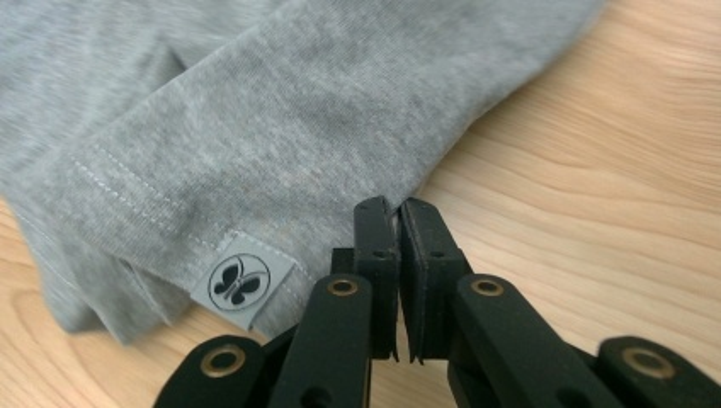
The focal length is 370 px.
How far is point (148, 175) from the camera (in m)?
0.110
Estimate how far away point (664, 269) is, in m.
0.118
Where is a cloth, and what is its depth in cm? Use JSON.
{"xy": [238, 160], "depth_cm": 11.3}
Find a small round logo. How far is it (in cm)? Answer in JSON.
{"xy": [238, 283], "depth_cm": 9.8}
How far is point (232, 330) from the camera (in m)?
0.109
